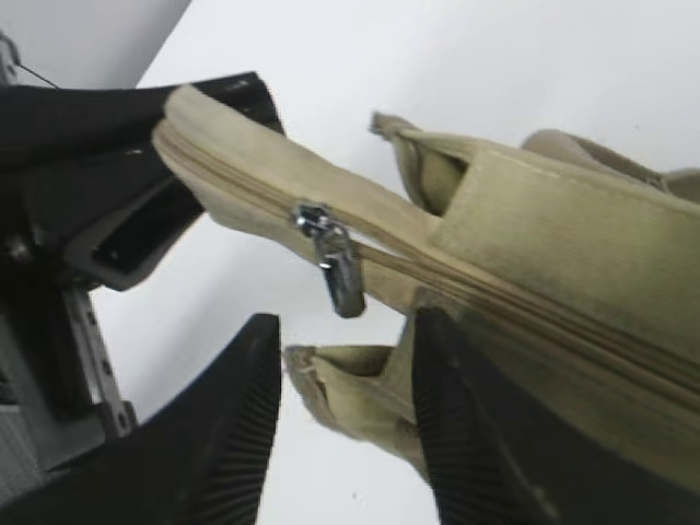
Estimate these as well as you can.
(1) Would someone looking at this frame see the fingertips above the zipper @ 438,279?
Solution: No
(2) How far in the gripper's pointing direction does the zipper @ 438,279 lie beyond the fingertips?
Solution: 0.023 m
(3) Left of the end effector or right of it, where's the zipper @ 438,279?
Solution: Right
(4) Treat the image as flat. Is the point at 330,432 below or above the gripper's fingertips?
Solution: Below
